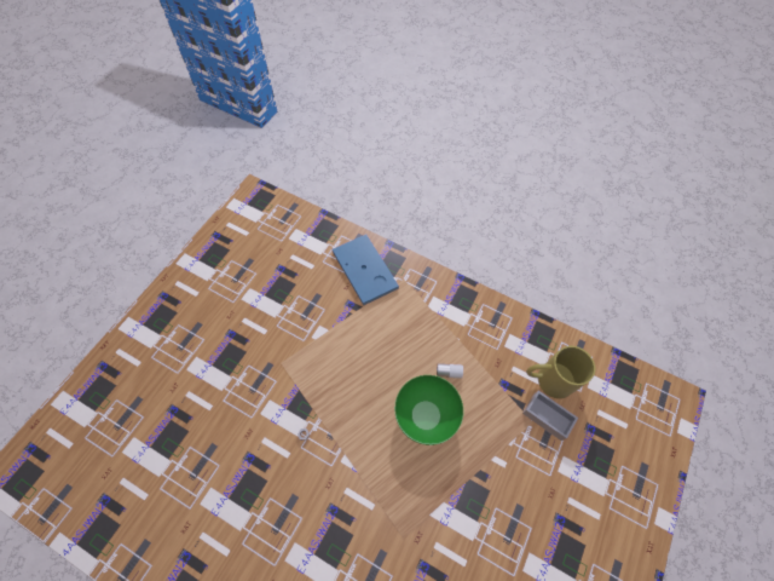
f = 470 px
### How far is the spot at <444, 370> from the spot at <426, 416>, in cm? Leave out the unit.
9

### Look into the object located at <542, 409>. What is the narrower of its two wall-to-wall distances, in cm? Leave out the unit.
4

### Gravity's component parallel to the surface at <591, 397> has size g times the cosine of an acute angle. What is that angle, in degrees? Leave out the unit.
90

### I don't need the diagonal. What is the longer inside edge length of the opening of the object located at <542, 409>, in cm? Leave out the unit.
8

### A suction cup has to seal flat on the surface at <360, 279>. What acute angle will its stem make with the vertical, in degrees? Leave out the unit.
0

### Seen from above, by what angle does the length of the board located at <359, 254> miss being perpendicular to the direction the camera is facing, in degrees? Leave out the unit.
61

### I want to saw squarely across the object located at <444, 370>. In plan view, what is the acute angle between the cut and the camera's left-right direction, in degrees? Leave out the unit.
89

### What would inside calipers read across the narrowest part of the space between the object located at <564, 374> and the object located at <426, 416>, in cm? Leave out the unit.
14

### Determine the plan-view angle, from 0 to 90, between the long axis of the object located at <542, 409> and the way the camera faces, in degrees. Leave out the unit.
55

